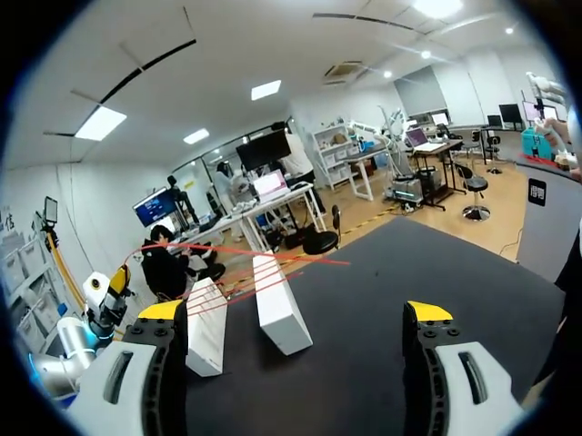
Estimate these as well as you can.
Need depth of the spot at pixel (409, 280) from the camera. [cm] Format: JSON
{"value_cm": 37.4}
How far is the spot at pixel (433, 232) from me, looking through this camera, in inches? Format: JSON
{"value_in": 18.8}
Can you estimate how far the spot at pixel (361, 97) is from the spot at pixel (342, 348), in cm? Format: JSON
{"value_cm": 575.6}
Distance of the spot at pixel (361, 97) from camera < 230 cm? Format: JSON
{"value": false}
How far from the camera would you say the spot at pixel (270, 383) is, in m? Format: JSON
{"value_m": 0.262}
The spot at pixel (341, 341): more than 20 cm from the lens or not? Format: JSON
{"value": true}
